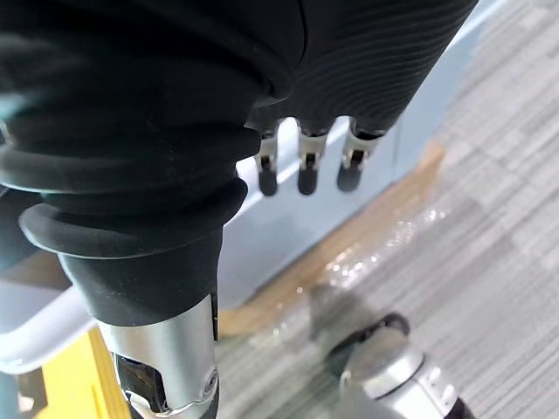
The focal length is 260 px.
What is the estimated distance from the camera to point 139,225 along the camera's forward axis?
0.177 ft

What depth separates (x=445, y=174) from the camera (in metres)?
0.595

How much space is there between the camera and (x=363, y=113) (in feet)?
0.299

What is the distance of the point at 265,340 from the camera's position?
588 millimetres

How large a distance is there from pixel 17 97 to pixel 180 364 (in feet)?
0.254

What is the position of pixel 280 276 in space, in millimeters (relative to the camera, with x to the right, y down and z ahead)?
(16, 93, 440)

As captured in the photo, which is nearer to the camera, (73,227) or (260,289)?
(73,227)

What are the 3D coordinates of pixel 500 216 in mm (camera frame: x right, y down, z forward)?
(462, -9, 531)

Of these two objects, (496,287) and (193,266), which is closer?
(193,266)

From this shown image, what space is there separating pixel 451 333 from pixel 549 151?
43.9 cm

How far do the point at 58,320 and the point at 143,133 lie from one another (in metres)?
0.188

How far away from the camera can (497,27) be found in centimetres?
69.2

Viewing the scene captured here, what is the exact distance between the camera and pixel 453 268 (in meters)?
0.524

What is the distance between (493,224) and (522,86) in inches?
14.39

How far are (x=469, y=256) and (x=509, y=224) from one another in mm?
100

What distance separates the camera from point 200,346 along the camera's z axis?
8.5cm

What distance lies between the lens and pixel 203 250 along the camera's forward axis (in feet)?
0.230

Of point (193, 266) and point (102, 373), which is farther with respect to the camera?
point (102, 373)

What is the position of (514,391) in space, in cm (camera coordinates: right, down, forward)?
(40.6, 28.6, 43.4)

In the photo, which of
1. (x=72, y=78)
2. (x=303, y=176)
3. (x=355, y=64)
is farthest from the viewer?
(x=303, y=176)

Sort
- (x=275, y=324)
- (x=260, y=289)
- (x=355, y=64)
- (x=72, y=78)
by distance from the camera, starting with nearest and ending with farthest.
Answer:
(x=72, y=78) < (x=355, y=64) < (x=260, y=289) < (x=275, y=324)

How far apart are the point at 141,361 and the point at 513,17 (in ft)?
3.591

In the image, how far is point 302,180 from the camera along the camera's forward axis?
0.163 meters
